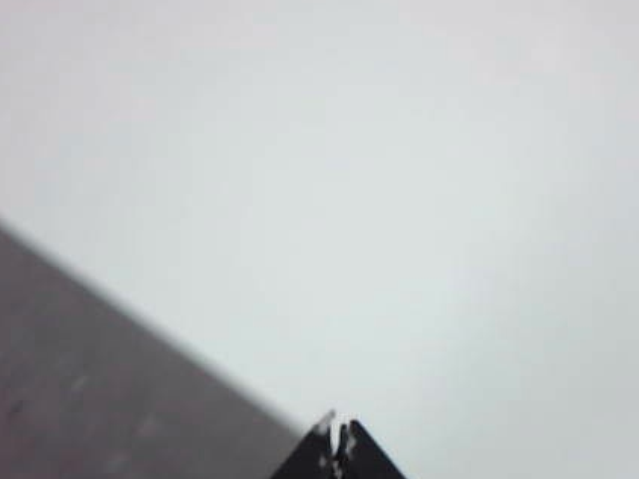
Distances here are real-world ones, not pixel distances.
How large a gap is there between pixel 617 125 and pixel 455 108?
6.79 inches

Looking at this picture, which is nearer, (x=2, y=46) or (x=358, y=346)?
(x=2, y=46)

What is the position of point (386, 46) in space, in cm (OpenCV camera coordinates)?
(6.8, -19.5, 70.8)

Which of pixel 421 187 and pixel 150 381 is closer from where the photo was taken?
pixel 150 381

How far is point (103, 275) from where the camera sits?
28.43 inches

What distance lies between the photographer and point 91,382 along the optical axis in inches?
22.65

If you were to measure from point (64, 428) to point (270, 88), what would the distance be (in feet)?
1.266

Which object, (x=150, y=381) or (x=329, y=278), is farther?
(x=329, y=278)

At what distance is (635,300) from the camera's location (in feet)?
2.546

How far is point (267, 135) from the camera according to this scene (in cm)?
72.0

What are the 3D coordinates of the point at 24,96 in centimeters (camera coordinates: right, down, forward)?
(-28.2, -13.7, 68.0)

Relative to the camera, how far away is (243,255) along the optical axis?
741 mm

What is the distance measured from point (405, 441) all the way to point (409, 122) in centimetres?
37.8

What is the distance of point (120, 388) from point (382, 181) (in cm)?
33.9

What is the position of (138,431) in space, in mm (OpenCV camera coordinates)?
(-148, 157, 559)

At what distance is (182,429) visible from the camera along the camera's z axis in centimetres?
61.4

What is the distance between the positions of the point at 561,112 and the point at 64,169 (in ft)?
1.672

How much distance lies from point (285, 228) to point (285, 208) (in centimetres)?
2.1

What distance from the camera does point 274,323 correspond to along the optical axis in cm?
76.0

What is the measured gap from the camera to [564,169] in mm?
737

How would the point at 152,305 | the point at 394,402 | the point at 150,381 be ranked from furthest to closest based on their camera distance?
the point at 394,402 > the point at 152,305 > the point at 150,381

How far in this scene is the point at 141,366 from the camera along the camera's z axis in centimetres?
67.4

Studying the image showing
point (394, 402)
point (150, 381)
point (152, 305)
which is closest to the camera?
point (150, 381)
